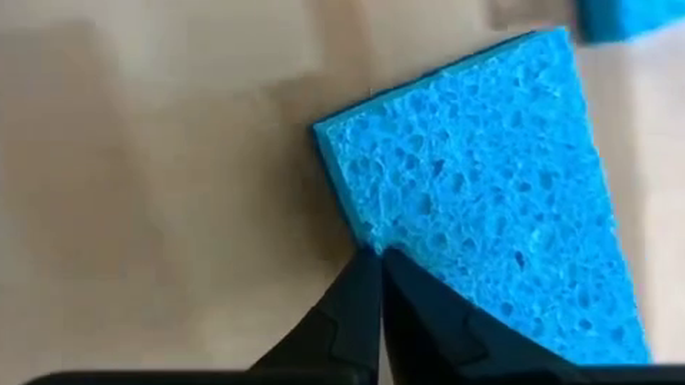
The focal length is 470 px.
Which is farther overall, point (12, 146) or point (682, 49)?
point (682, 49)

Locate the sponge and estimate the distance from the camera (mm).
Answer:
(382,226), 103 mm

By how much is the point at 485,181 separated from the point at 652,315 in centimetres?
9.2

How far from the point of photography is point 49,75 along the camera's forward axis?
89mm

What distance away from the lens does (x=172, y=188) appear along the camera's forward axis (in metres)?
0.099

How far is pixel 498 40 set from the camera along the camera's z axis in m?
0.117

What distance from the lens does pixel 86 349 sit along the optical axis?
100 millimetres

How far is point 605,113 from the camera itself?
13.0 centimetres

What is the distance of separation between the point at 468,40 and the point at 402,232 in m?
0.050

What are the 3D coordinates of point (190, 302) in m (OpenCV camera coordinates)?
(-0.034, 0.025, 0.105)

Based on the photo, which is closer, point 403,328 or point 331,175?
point 403,328

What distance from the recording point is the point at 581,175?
116 millimetres

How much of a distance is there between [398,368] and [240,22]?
0.077 metres

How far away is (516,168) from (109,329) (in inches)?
3.91

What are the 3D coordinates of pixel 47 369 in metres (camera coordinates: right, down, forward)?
(-0.063, 0.038, 0.098)

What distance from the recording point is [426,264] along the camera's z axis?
0.106 m

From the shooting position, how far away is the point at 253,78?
0.101 meters

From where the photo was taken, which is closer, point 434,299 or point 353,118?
point 434,299
